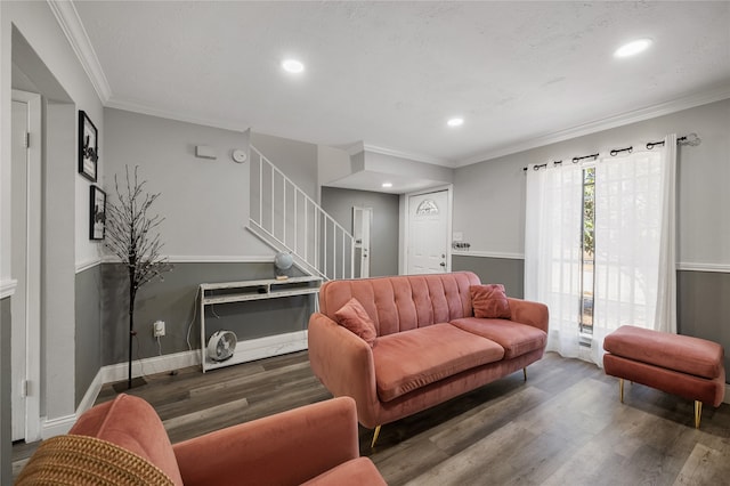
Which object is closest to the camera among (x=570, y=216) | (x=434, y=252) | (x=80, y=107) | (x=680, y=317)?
(x=80, y=107)

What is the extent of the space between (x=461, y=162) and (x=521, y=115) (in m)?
1.60

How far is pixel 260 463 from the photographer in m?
1.00

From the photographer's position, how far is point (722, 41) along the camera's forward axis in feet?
6.07

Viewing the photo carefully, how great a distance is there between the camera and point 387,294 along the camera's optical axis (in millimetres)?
2596

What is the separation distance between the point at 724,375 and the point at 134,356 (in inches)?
193

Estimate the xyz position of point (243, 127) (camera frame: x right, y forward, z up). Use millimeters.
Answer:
(-1298, 3244, 1237)

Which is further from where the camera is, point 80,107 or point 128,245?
point 128,245

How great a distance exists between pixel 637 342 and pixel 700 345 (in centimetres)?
37

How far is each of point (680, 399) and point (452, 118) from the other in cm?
305

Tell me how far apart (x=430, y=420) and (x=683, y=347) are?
1877 mm

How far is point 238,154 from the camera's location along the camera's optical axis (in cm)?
323

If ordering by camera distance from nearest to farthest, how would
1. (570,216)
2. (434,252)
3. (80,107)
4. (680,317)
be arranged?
(80,107) < (680,317) < (570,216) < (434,252)

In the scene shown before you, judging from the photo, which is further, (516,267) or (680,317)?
(516,267)

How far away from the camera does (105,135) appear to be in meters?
2.67

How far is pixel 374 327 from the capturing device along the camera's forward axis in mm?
2391

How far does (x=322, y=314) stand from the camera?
2.36 m

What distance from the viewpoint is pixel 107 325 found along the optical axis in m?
2.68

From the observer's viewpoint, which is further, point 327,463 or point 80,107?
point 80,107

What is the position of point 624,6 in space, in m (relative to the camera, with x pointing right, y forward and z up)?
(1.35, 1.58, 1.23)

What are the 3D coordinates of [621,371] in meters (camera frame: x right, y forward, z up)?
(2.00, 2.38, -1.00)

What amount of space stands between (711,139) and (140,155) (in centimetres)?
490

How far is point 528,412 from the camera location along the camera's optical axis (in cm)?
223
